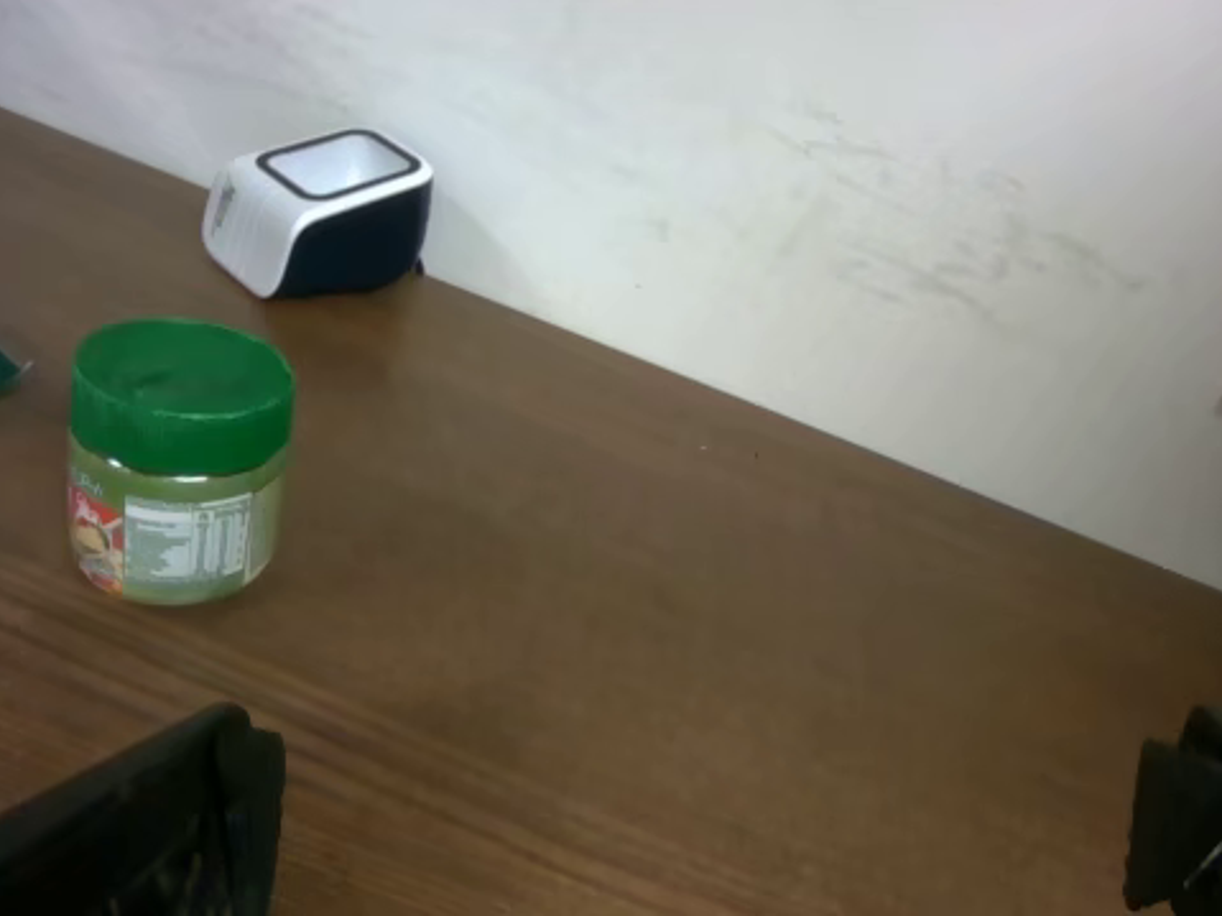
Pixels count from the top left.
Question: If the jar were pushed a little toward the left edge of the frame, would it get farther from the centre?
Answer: yes

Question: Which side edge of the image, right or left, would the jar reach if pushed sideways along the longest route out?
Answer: right

